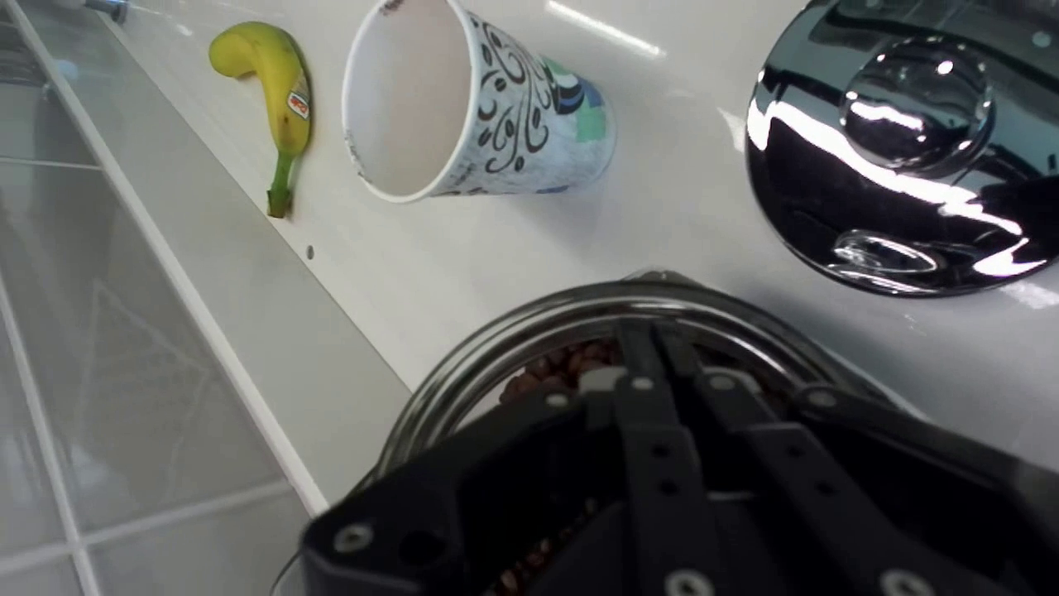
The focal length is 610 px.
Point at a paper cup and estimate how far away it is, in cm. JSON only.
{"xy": [472, 121], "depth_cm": 22.8}
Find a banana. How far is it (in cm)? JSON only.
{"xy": [255, 48], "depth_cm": 53.0}
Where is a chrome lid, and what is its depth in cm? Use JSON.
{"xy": [903, 114], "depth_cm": 22.3}
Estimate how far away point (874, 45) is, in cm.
22.8
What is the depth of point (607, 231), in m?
0.330
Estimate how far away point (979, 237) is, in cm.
21.1
